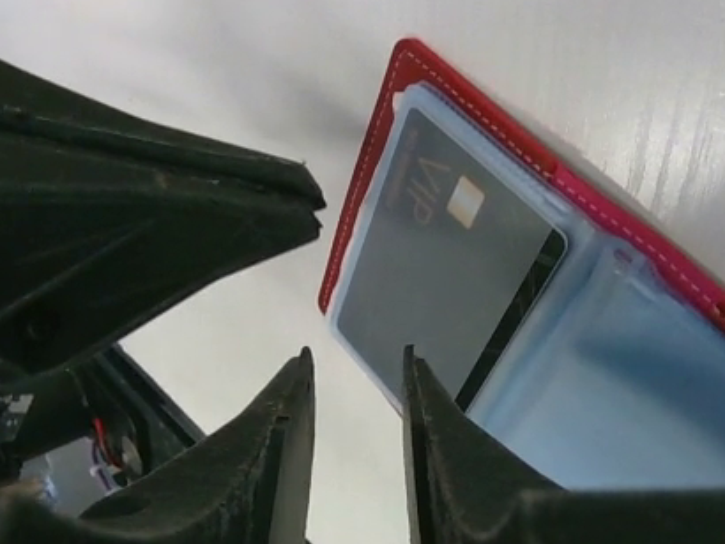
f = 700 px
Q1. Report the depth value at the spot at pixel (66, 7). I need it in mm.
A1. 359mm

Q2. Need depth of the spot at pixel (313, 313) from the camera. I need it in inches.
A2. 10.1in

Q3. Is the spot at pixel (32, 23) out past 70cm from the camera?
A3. no

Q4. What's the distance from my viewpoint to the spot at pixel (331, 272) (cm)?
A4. 23.2cm

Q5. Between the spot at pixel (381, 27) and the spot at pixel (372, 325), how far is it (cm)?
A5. 8.8cm

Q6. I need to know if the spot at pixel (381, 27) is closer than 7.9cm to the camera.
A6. no

